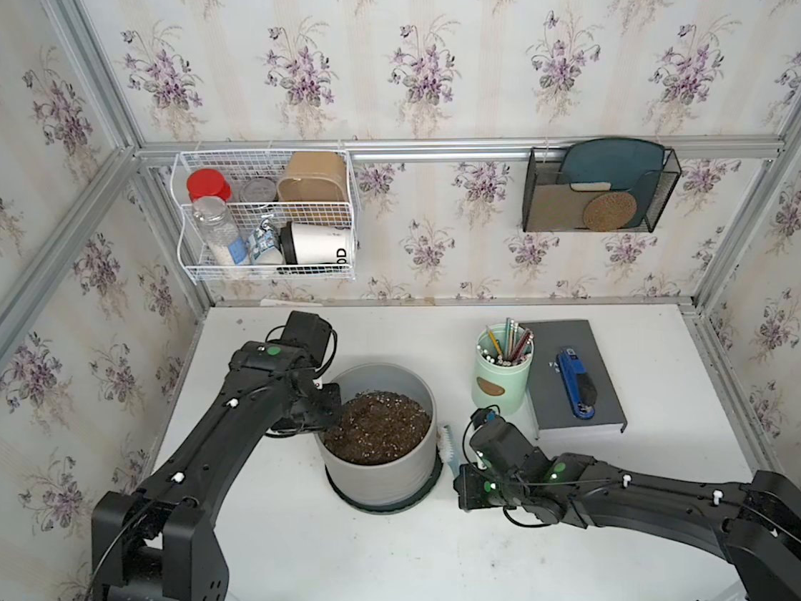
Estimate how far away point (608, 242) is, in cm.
116.9
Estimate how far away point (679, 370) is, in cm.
110.7
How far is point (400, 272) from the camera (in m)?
1.21
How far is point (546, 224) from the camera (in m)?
1.02
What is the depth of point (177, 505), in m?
0.44
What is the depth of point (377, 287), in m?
1.24
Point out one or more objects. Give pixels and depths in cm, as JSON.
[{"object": "white wire basket", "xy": [241, 220], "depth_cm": 95.8}, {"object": "white cylindrical speaker", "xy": [300, 243], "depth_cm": 94.2}, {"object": "clear plastic bottle", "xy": [217, 232], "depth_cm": 92.6}, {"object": "grey notebook", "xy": [571, 387], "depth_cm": 101.0}]
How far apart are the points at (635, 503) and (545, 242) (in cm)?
74.1
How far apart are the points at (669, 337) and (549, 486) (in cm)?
68.1
